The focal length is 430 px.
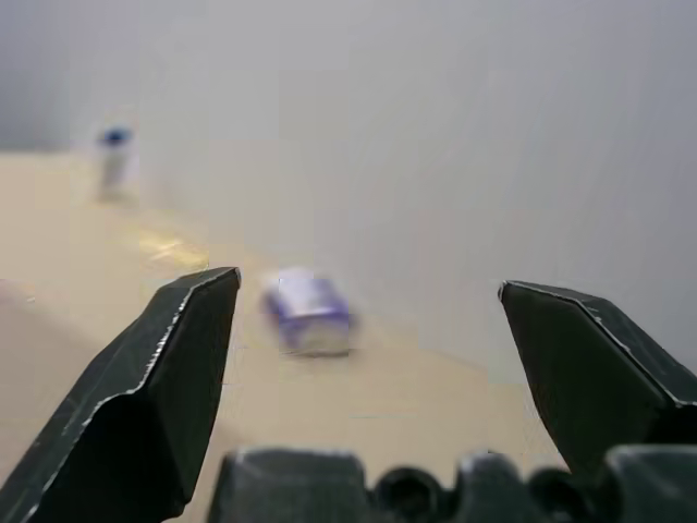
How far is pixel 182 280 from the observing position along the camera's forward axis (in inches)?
3.22

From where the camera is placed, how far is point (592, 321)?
7.1 cm

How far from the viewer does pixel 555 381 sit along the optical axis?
0.080 m

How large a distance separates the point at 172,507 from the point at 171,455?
11 mm

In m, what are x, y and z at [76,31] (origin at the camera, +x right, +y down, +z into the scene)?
(-0.524, -0.447, 0.832)

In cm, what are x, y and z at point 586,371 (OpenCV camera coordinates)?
(4.0, 1.8, 7.1)

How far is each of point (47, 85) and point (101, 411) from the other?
1.042 metres

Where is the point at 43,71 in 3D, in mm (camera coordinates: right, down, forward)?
(-603, -377, 851)

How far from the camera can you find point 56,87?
848mm

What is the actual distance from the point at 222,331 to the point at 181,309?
20mm

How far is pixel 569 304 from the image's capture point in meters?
0.076

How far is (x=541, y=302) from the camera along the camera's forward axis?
85mm

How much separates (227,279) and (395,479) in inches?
2.06

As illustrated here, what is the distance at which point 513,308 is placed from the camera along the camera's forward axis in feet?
0.319

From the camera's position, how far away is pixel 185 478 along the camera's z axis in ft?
0.220

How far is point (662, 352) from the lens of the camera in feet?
0.213
